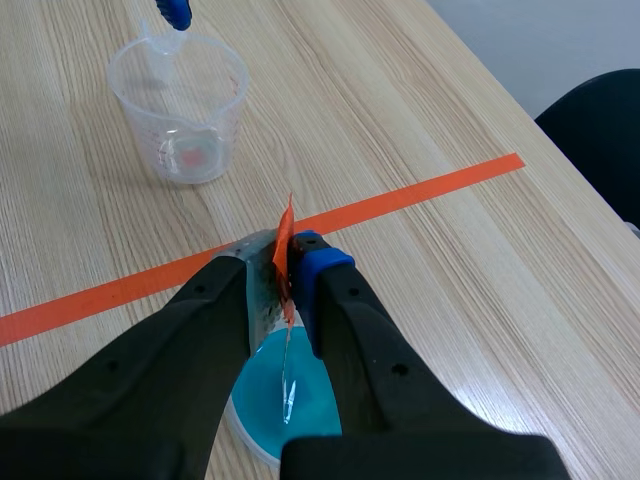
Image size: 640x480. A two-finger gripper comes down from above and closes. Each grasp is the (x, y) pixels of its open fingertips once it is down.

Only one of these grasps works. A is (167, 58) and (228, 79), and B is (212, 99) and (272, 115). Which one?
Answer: B

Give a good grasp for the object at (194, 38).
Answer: [[86, 90], [161, 109]]

